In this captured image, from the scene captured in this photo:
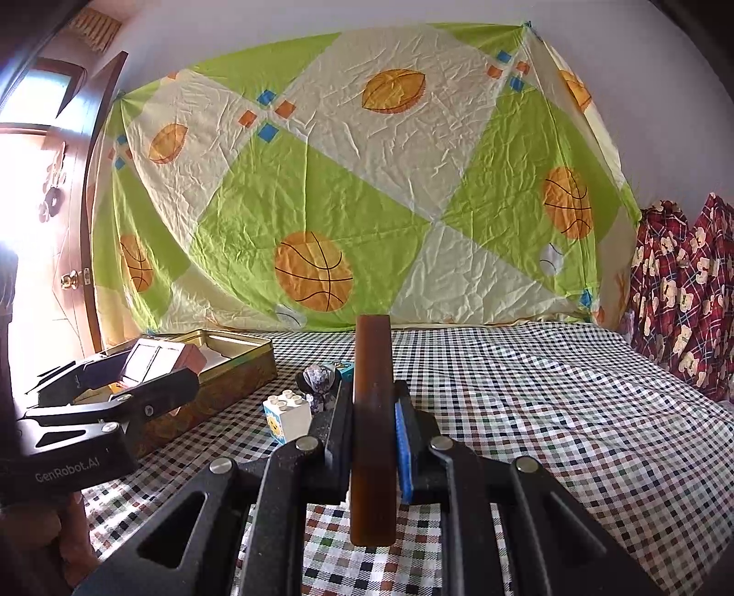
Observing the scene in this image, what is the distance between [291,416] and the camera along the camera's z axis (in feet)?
0.725

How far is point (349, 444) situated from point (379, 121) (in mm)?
565

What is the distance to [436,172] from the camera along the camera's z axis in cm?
47.4

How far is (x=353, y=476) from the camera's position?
86 millimetres

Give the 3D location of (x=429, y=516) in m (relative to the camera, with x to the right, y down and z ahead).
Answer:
(0.037, 0.128, 0.143)

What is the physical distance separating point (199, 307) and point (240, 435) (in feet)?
1.544

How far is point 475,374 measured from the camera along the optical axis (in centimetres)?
34.5

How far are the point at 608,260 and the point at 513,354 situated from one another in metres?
0.396

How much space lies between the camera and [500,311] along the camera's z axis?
1.694ft

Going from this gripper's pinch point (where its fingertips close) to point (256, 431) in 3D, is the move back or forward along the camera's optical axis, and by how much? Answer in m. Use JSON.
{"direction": "forward", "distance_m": 0.115}

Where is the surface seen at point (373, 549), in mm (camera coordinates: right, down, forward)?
(2, 134, 120)

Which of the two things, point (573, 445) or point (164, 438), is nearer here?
point (573, 445)

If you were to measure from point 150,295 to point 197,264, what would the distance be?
0.588ft

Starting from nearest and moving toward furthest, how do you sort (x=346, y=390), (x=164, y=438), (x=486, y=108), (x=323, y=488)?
(x=323, y=488), (x=346, y=390), (x=164, y=438), (x=486, y=108)

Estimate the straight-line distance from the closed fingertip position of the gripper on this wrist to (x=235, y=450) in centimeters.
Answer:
16.8

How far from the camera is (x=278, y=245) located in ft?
1.714

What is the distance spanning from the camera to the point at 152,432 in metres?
0.193

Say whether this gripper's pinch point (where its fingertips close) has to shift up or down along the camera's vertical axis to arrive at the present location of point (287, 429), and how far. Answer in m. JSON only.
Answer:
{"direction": "down", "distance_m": 0.060}

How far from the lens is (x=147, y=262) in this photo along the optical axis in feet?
1.814

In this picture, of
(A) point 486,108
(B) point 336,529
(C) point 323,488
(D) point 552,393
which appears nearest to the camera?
(C) point 323,488

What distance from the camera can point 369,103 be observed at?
1.476 feet

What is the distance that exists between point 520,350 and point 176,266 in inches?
29.59

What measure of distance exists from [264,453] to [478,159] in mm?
577

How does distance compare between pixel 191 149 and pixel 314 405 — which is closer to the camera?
pixel 314 405

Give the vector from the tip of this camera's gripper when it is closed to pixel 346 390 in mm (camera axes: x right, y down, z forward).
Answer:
(-11, -7, -19)

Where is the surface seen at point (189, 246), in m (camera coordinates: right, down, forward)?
(-0.418, -0.159, 0.543)

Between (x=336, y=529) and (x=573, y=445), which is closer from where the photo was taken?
(x=336, y=529)
